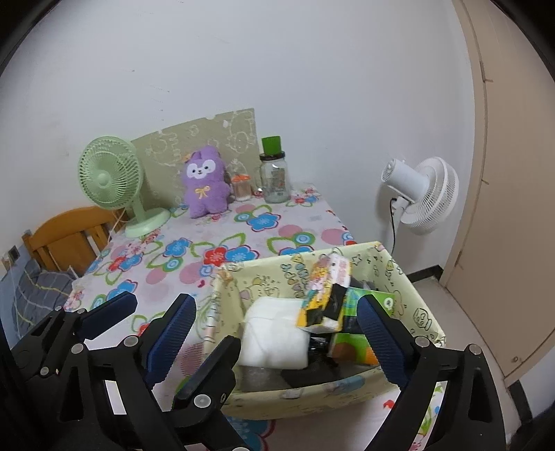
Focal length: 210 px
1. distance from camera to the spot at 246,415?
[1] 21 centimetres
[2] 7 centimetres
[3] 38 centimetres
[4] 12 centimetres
4
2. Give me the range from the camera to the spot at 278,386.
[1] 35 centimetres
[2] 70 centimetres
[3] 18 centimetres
3
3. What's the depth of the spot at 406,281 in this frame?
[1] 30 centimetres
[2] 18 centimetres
2
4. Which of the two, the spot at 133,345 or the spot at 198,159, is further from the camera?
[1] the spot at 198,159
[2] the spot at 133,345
1
